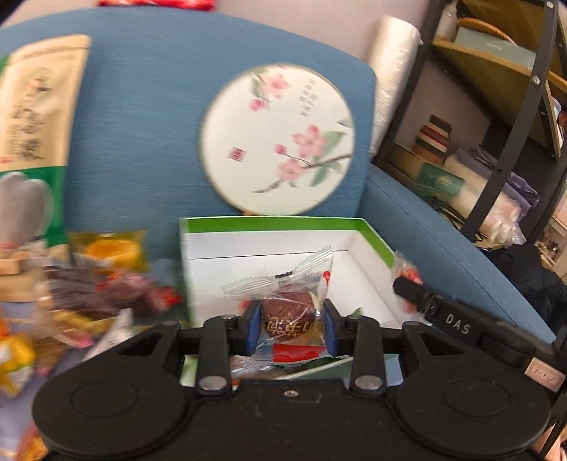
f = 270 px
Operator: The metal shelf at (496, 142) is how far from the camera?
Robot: Approximately 690 millimeters.
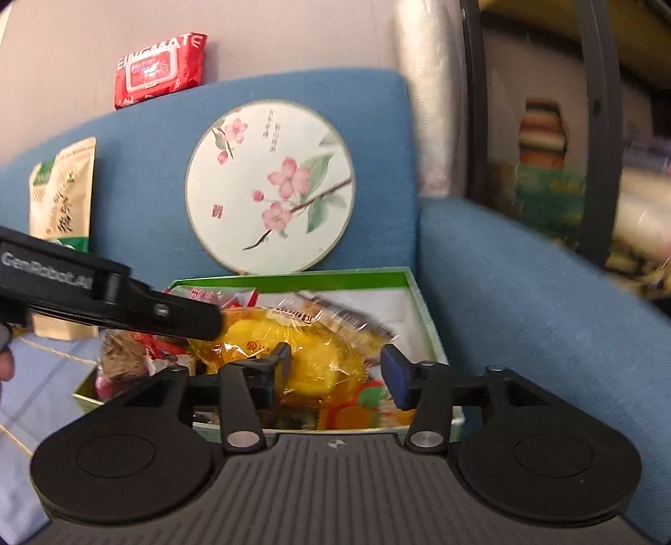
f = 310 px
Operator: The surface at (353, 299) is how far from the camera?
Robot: Approximately 349 millimeters.
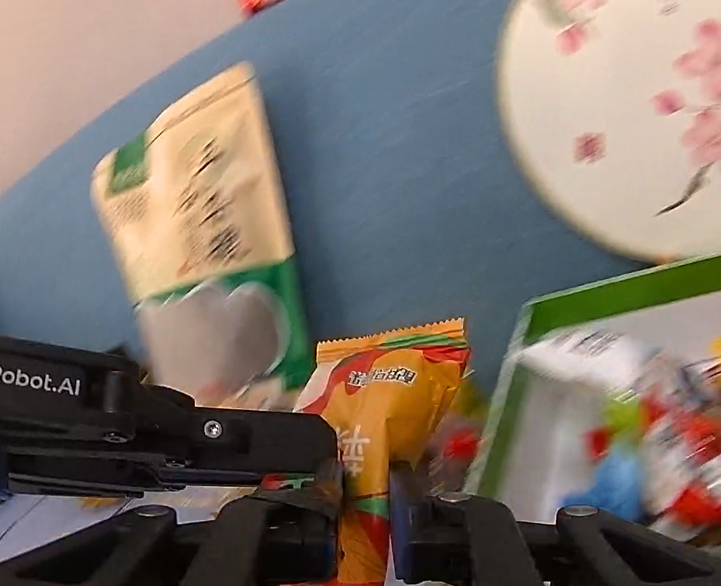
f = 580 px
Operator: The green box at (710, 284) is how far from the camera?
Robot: Approximately 290 millimeters.
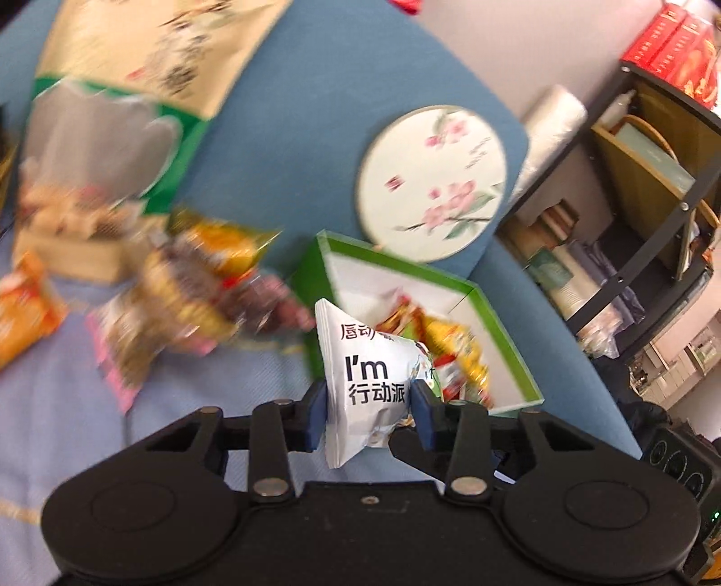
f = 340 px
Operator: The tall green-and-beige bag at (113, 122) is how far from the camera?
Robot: Approximately 153 millimeters.
